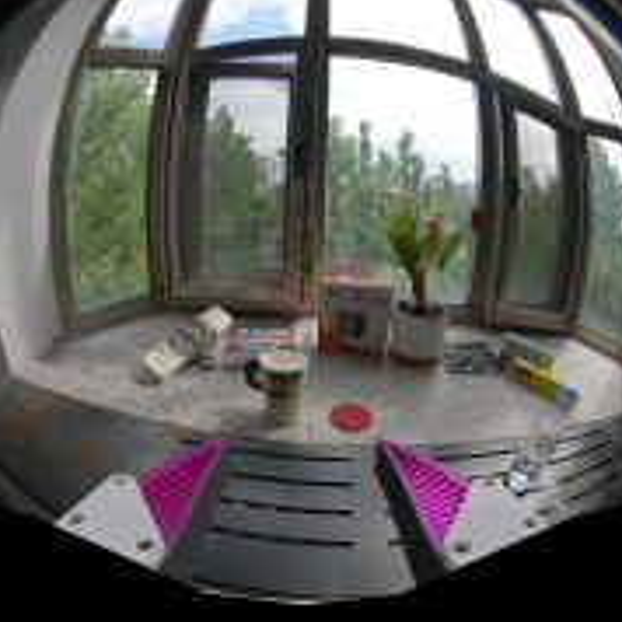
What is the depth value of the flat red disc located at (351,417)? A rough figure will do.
~61cm
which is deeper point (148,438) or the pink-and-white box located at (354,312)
the pink-and-white box located at (354,312)
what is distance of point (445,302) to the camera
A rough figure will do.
~121cm
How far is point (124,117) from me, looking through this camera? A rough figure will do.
~84cm
